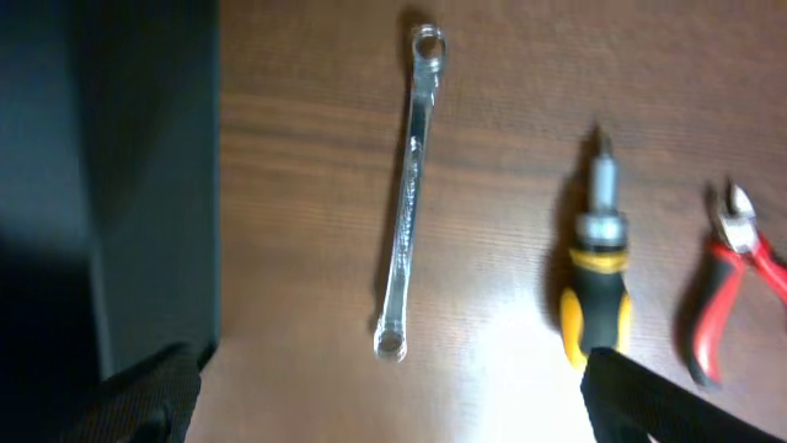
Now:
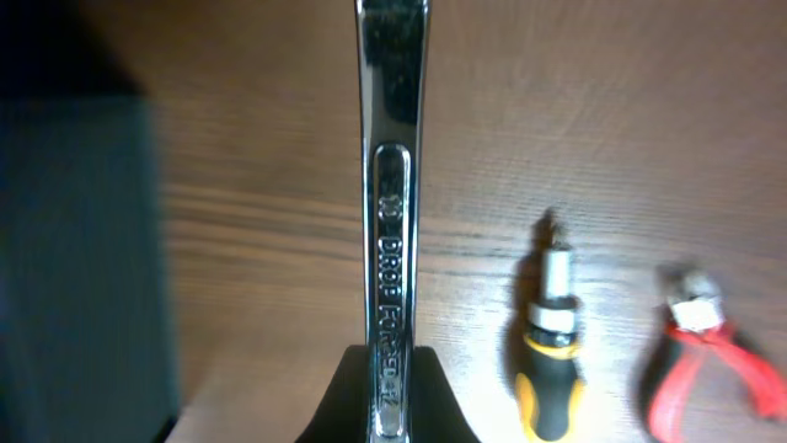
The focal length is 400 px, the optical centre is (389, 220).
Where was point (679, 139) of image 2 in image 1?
[720, 53]
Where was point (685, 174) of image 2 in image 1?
[726, 88]
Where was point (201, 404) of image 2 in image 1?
[239, 335]
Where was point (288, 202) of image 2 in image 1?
[343, 114]
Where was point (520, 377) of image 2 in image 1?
[565, 294]
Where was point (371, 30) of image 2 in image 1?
moved
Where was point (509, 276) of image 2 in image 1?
[554, 195]
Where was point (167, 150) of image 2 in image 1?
[230, 60]
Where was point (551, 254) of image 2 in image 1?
[599, 161]
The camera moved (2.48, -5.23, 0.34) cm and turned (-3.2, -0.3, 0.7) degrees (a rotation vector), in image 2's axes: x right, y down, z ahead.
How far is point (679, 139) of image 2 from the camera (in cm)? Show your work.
Match in image 1: (720, 53)
Lens distortion: small
Corrected for the turn = (720, 53) rotated by (3.2, 0.3, -0.7) degrees = (730, 21)
Parallax in y = 21 - 139 = -118 px
Pixels from centre = 21 - 220 = -199 px
Depth = (focal length * move down - pixels from centre * move ahead) / parallax = (400 * (-5.23) - (-199) * 0.34) / (-118) = (-2092 - (-67.66)) / (-118) = -2024.34 / (-118) = 17.2 cm
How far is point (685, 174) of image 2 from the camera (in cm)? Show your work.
Match in image 1: (726, 88)
Lens distortion: small
Corrected for the turn = (726, 88) rotated by (3.2, 0.3, -0.7) degrees = (735, 58)
Parallax in y = 58 - 174 = -116 px
Pixels from centre = 58 - 220 = -162 px
Depth = (focal length * move down - pixels from centre * move ahead) / parallax = (400 * (-5.23) - (-162) * 0.34) / (-116) = (-2092 - (-55.08)) / (-116) = -2036.92 / (-116) = 17.6 cm
